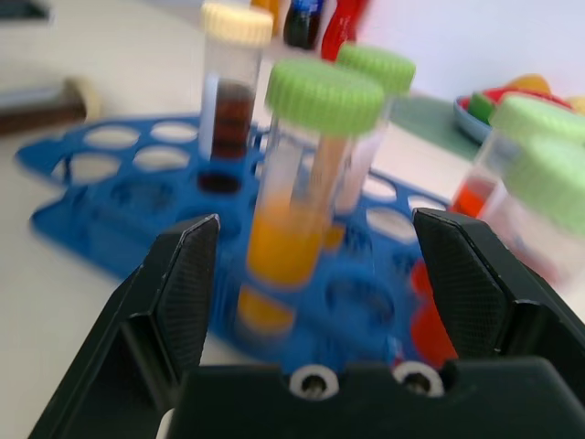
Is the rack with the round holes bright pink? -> No, the rack is blue.
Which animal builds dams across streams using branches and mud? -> The beaver
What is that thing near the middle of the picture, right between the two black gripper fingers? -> It's a clear tube with a green cap and something orange inside.
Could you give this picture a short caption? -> A black robot gripper reaches toward capped tubes of colorful contents around a blue rack.
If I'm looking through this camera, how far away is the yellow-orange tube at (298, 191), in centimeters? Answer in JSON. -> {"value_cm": 11.0}
